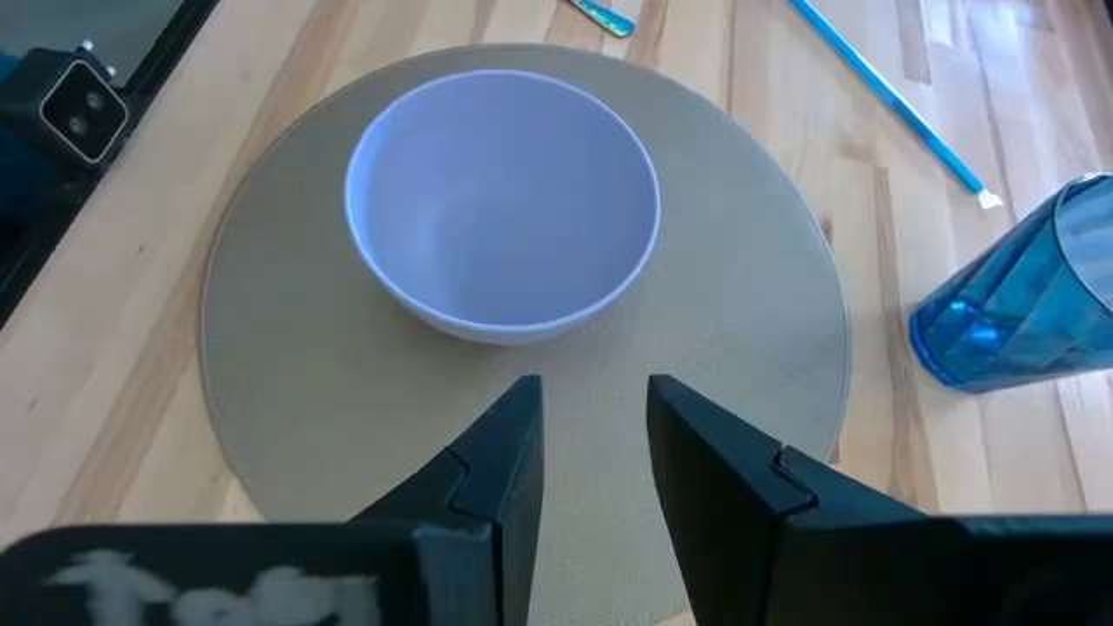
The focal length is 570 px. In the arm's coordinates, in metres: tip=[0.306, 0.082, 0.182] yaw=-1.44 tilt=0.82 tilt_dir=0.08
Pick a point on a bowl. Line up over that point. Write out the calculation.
Bowl: pixel (505, 193)
Going straight down, the gripper lands at: (552, 515)
Offset right in the picture ≈ -0.030 m
Offset up in the picture ≈ 0.176 m
Picture right, in the arm's axes = (cos(yaw), sin(yaw)) = (cos(-1.44), sin(-1.44)) = (0.130, -0.991)
Picture up, in the arm's axes = (-sin(yaw), cos(yaw)) = (0.991, 0.130)
Move = offset right × picture right + offset up × picture up = -0.030 × (0.130, -0.991) + 0.176 × (0.991, 0.130) = (0.171, 0.053) m
Goal = tip + move = (0.306, 0.082) + (0.171, 0.053) = (0.477, 0.135) m
Distance to move = √(0.171² + 0.053²) = 0.179 m
Lined up before the move (within 0.02 m)? 0.179 ≥ 0.02, so no
